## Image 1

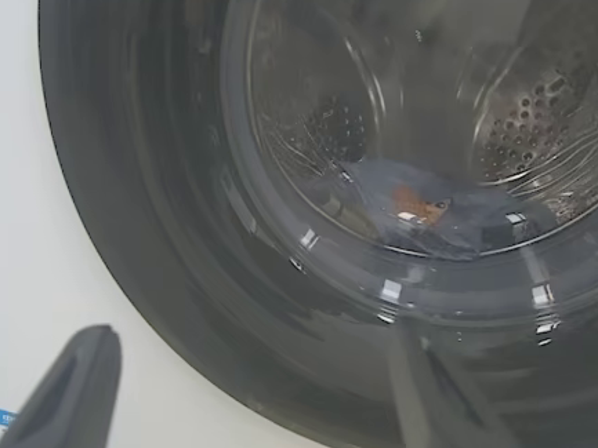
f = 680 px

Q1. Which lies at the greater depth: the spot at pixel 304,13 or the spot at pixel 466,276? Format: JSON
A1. {"answer": "spot at pixel 466,276"}

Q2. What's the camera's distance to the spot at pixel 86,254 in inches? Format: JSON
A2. {"answer_in": 17.7}

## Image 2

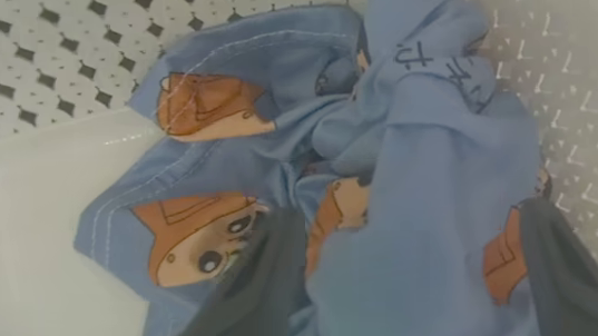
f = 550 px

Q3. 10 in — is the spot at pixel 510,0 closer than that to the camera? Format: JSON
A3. {"answer": true}

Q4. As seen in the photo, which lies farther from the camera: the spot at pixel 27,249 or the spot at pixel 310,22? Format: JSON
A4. {"answer": "spot at pixel 27,249"}

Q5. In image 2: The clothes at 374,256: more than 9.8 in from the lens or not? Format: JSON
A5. {"answer": false}

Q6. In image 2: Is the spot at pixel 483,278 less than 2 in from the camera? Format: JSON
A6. {"answer": false}

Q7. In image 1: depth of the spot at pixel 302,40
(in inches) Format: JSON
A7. {"answer_in": 15.6}

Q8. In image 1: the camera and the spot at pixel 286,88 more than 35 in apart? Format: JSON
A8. {"answer": false}

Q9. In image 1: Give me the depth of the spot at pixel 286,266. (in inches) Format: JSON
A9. {"answer_in": 16.9}

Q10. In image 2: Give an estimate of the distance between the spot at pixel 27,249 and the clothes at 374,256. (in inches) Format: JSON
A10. {"answer_in": 6.3}

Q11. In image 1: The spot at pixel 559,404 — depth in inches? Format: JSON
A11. {"answer_in": 16.2}

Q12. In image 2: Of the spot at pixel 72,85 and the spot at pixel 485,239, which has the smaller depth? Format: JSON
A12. {"answer": "spot at pixel 485,239"}

